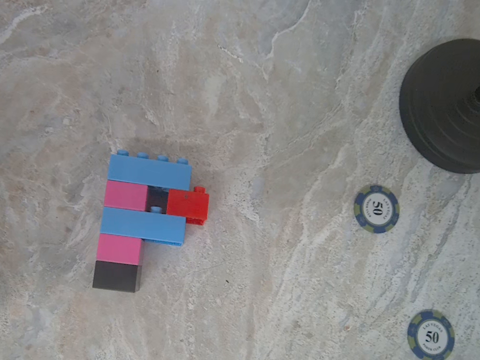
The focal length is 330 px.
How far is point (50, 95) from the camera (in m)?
0.288
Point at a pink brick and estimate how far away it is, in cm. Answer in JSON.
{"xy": [121, 250], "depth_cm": 24.6}
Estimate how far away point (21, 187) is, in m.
0.278
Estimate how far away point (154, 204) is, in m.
0.268
